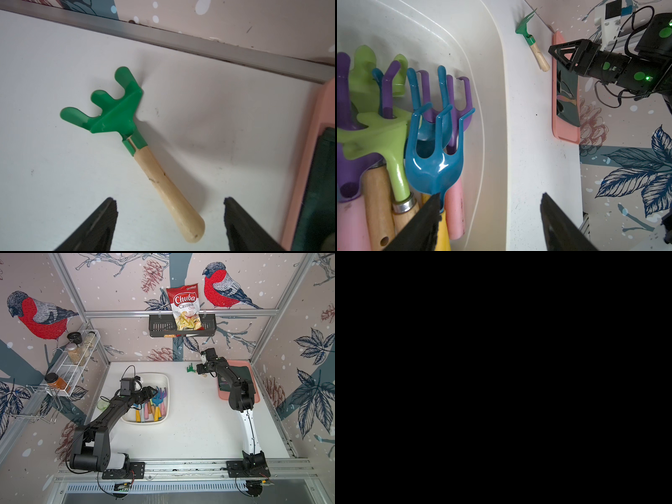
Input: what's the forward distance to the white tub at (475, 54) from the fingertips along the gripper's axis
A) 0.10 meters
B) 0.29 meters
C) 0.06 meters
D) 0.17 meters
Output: D
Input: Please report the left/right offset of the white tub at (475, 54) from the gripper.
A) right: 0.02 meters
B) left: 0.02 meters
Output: B
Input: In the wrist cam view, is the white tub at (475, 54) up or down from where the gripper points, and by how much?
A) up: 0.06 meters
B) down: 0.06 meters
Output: A
